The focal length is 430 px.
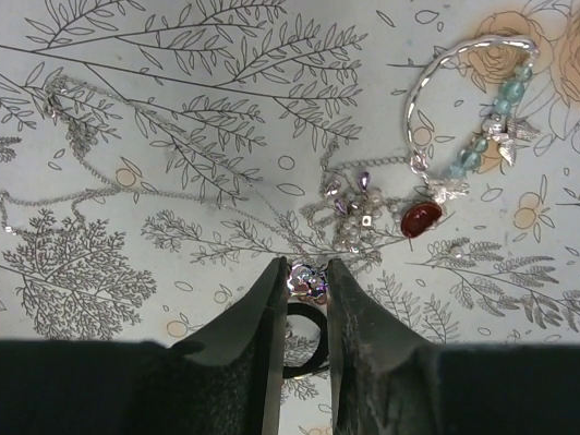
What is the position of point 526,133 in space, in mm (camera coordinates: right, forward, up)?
(97, 169, 34)

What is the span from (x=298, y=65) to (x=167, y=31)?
47mm

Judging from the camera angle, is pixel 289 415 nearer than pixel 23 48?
No

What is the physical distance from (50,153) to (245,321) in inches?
4.56

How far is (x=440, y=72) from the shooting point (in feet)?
0.52

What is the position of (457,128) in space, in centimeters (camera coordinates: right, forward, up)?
(6.7, 16.8, 3.6)

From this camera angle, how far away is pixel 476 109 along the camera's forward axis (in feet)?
0.54

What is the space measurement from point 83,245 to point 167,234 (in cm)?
3.4

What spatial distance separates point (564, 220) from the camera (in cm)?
18.8

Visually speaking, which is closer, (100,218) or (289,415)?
(100,218)

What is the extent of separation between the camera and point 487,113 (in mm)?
167

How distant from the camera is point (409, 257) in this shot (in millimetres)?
189

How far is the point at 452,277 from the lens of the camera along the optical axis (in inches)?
7.66

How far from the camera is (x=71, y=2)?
14.3 cm

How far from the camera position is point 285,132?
0.16 meters

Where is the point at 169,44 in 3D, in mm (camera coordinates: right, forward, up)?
(-42, 150, 61)

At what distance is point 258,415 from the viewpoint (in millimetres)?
66

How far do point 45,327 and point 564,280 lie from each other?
0.24m

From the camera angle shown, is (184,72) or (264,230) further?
(264,230)

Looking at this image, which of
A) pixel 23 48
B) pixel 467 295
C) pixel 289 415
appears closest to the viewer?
pixel 23 48

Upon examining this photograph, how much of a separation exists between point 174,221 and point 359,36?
0.10 m

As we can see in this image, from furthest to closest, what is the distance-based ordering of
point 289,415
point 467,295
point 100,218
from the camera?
1. point 289,415
2. point 467,295
3. point 100,218
